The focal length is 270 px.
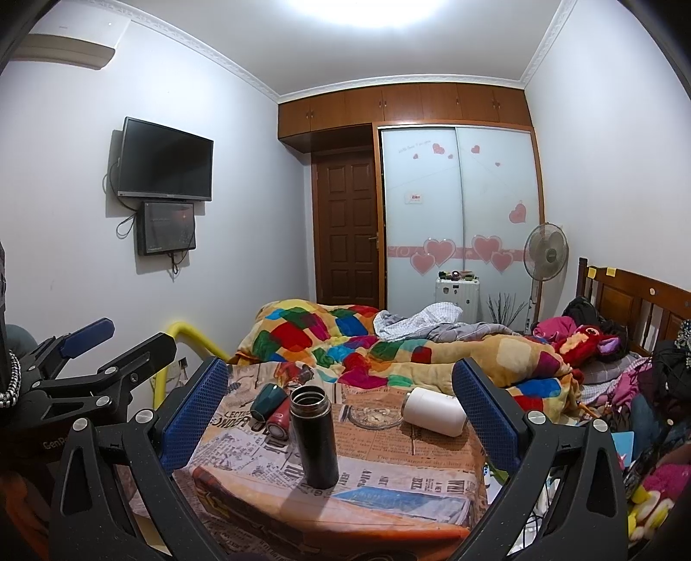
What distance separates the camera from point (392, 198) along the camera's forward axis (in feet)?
7.46

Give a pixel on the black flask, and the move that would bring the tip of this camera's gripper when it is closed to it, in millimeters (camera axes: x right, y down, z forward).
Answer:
[313, 435], offset (-35, 180, 213)

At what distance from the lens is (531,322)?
5.766 feet

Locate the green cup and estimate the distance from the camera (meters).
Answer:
(267, 402), 0.566 meters

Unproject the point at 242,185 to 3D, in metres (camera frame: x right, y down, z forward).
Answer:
(-0.778, -0.820, 1.984)

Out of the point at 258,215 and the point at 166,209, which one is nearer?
the point at 166,209

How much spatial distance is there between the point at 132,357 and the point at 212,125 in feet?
6.73

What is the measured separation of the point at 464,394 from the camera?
10.7 cm

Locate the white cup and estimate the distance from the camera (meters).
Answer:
[434, 411], 0.470 meters

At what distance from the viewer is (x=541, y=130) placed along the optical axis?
1.51m

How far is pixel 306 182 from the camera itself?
3.11 meters

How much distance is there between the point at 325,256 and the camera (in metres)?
3.22

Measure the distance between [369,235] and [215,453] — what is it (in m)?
2.78

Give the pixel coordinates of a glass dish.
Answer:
[377,417]

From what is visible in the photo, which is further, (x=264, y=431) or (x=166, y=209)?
(x=166, y=209)

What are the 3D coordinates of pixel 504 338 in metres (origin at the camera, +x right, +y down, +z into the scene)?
(0.583, 0.186, 0.786)

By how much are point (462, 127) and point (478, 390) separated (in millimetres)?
2561

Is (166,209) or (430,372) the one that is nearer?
(430,372)

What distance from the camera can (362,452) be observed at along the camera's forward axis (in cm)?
45.9

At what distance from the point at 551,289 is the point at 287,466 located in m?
2.34

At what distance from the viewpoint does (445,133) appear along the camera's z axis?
1.99m
